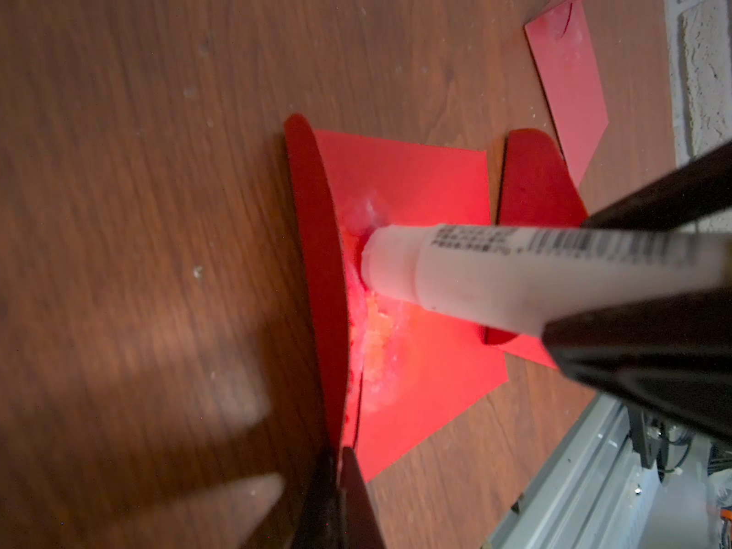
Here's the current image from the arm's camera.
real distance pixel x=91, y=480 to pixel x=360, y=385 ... 3 in
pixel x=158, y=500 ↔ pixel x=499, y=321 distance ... 4 in
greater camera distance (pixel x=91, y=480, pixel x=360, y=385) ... pixel x=360, y=385
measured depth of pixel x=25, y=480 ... 2 in
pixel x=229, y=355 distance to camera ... 3 in
